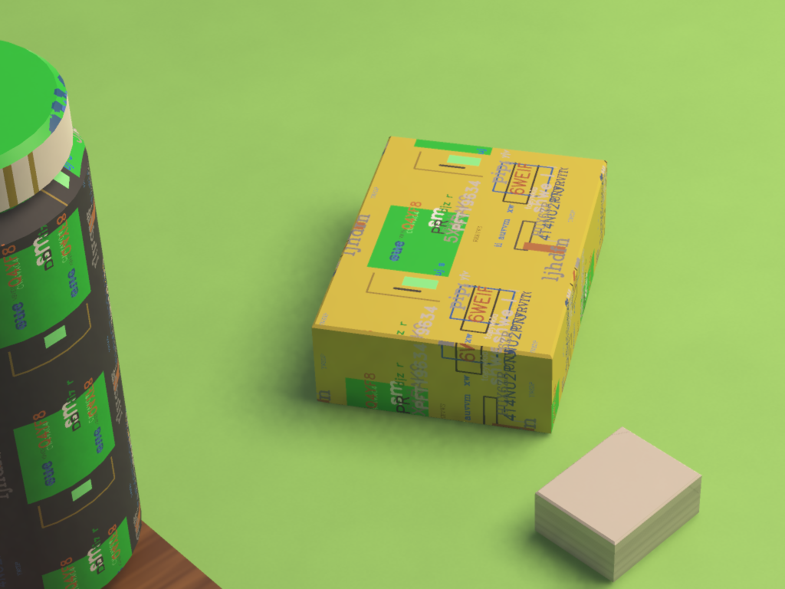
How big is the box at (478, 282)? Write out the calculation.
Actual size ≈ 7.4 cm
Edges: (338, 263), (586, 298)
Size in the image = √((586 - 338)² + (298 - 263)²) = 250 px
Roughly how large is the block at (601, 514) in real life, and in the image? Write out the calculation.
Actual size ≈ 3.8 cm
Edges: (561, 548), (672, 457)
Size in the image = √((672 - 561)² + (548 - 457)²) = 144 px
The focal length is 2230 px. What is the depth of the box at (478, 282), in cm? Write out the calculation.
Distance from the camera = focal length × actual size / size in the image = 2230 × 7.4 / 250 = 66.0 cm
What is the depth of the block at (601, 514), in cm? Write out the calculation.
Distance from the camera = focal length × actual size / size in the image = 2230 × 3.8 / 144 = 58.8 cm
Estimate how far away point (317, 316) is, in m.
0.62
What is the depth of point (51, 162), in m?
0.50
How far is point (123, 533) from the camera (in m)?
0.57
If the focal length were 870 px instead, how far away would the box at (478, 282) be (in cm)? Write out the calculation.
Distance from the camera = focal length × actual size / size in the image = 870 × 7.4 / 250 = 25.8 cm
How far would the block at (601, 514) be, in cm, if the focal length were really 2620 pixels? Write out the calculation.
Distance from the camera = focal length × actual size / size in the image = 2620 × 3.8 / 144 = 69.1 cm
